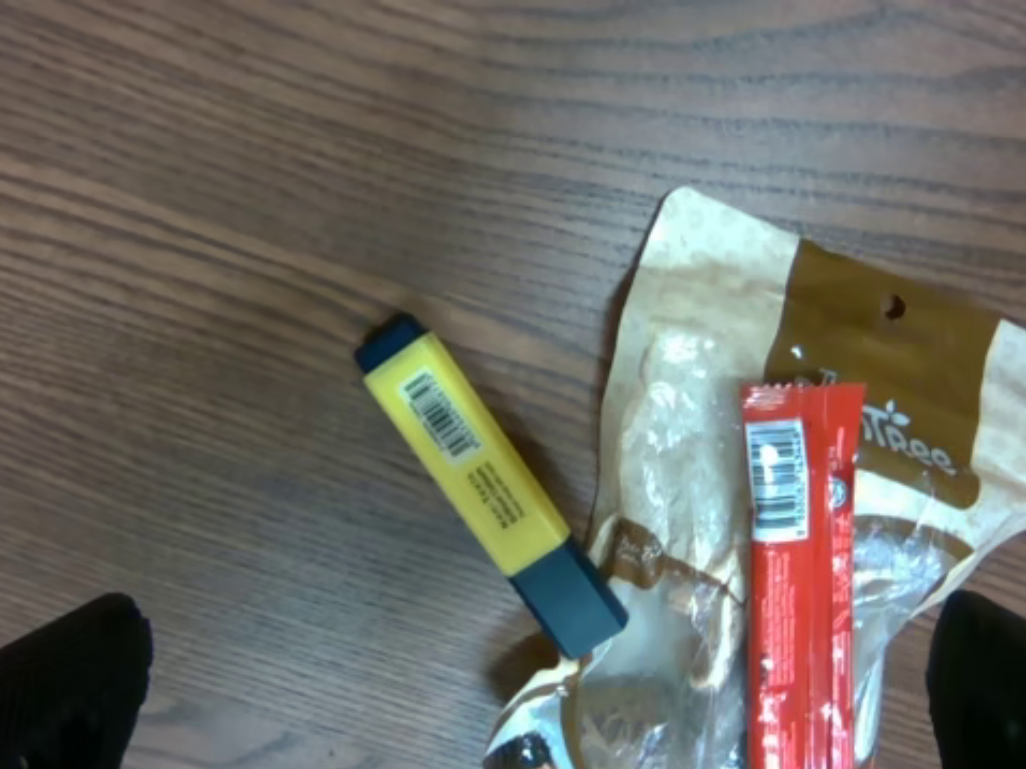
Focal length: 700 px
### After turning this image a quarter turn counterclockwise, is the snack pouch at column 756, row 308 above or below the yellow highlighter at column 417, row 383?
Above

### Which arrow key, left or right, moves a cursor on this image from the snack pouch at column 756, row 308 toward the yellow highlighter at column 417, row 383?
Left

### If the photo is trimmed a little at a time from the top, which of the snack pouch at column 756, row 308 or the barcode at column 780, row 473 gets cut off first?
The snack pouch

### If pixels are streamed from the bottom row upward, does the barcode at column 780, row 473 arrive after the snack pouch at column 756, row 308?
No

